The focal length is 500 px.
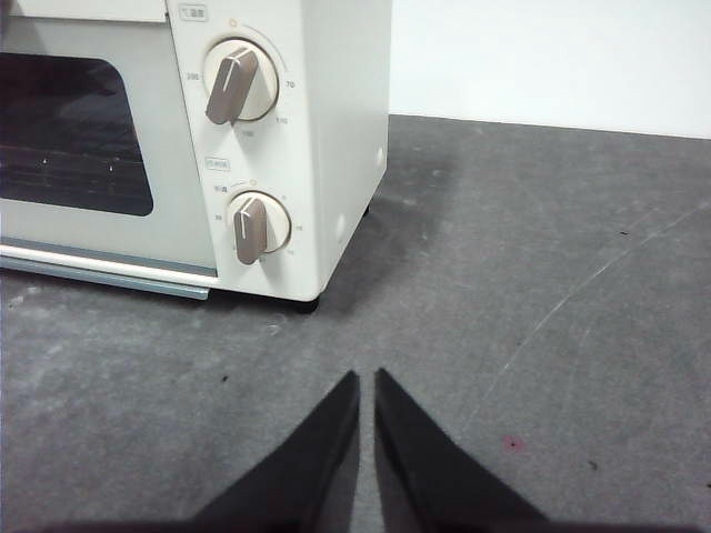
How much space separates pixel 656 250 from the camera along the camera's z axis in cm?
40.4

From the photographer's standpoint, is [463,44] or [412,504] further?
[463,44]

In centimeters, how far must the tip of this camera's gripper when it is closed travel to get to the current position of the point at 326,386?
16.0

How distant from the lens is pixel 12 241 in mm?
334

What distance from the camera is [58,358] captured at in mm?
293

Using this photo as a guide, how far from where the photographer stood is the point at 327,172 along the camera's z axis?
27.4cm

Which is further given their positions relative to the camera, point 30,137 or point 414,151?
point 414,151

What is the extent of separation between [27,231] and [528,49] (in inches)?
22.32

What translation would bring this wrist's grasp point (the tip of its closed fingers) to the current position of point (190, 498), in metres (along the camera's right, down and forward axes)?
(-0.077, 0.073, 0.098)

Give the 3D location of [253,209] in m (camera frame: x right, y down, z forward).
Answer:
(-0.057, -0.029, 0.258)

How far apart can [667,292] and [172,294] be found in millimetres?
337

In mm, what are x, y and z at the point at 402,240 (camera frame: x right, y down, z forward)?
(32, -20, 413)

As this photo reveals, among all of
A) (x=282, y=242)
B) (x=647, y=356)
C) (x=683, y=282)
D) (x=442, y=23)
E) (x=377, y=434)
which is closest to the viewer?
(x=377, y=434)

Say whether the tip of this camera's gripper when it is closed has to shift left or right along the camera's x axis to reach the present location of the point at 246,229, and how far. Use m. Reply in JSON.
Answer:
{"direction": "left", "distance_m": 0.061}

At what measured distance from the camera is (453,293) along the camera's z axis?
0.351 metres

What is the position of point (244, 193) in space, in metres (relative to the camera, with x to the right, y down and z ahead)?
(-0.063, -0.038, 0.264)

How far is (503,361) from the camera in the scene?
29.6cm

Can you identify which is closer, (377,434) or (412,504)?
(412,504)

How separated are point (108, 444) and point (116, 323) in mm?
96

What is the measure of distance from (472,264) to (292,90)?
0.684 feet

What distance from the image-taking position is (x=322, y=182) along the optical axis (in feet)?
0.878

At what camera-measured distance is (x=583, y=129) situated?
0.655 m

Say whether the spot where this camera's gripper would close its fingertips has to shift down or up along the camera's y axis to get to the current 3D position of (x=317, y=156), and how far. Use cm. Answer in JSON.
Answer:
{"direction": "up", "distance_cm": 8.5}

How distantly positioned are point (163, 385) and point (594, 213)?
0.384m

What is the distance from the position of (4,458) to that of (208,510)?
0.232m

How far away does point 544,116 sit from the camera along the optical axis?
0.658 metres

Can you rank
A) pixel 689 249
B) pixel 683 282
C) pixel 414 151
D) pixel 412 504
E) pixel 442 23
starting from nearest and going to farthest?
pixel 412 504, pixel 683 282, pixel 689 249, pixel 414 151, pixel 442 23
